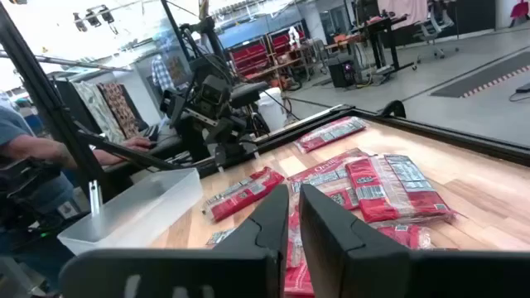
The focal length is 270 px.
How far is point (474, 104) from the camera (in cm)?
256.0
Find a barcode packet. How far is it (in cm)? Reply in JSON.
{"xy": [400, 199], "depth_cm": 33.6}
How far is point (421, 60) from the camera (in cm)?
453.6
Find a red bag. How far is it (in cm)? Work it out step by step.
Pixel: (254, 187)
Endpoints: (205, 215), (279, 173)
Span in the image = sqrt((279 - 205)**2 + (215 - 173)**2) = 85 px
Actual span ~ 16.2 cm
Distance from the camera = focal length * actual span / span in the image = 270 * 16.2 / 85 = 51.5 cm
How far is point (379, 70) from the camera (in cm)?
435.1
